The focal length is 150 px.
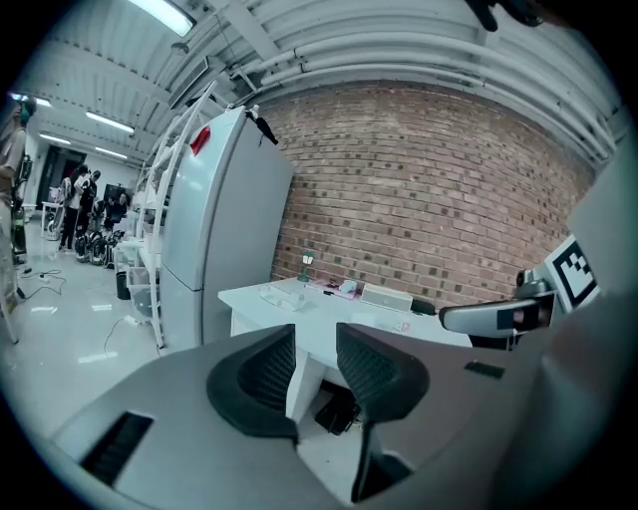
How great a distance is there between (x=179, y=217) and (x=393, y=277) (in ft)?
3.846

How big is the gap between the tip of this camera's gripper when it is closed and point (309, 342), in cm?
27.9

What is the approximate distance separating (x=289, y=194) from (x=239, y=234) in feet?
1.744

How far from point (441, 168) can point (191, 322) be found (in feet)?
5.222

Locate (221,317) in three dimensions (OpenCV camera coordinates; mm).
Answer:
(-507, 339, 680)

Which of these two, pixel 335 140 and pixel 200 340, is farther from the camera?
pixel 335 140

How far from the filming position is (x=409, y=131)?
77.4 centimetres

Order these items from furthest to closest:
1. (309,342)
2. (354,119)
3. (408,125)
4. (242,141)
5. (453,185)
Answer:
(354,119) → (408,125) → (453,185) → (242,141) → (309,342)

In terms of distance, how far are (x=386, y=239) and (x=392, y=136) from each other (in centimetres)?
72.5

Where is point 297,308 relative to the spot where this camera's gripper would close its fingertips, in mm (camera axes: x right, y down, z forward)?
(-78, 133, 378)

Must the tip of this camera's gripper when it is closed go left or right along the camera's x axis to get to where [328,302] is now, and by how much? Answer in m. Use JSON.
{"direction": "right", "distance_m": 0.036}

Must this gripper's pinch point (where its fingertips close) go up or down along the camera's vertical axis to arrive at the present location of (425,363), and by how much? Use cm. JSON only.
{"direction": "up", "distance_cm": 1.6}

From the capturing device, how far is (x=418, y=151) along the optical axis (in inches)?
29.94

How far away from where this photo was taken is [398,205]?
0.810m

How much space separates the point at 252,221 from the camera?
766 millimetres

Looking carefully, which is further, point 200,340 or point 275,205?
point 275,205

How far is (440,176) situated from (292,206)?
3.286ft

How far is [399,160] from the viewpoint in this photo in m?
0.806

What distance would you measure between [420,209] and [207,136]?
120.7cm

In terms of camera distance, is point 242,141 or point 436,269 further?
point 436,269

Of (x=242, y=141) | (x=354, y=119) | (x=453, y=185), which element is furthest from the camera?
(x=354, y=119)

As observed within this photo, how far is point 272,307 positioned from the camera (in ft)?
1.553

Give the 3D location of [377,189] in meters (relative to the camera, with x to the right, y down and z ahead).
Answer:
(0.364, -0.392, 0.854)

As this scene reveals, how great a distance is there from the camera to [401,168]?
0.802 meters

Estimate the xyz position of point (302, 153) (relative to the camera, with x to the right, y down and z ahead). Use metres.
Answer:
(-0.122, -0.778, 1.050)

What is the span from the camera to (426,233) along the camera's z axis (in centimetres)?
75.1

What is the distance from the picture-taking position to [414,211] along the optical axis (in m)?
0.777
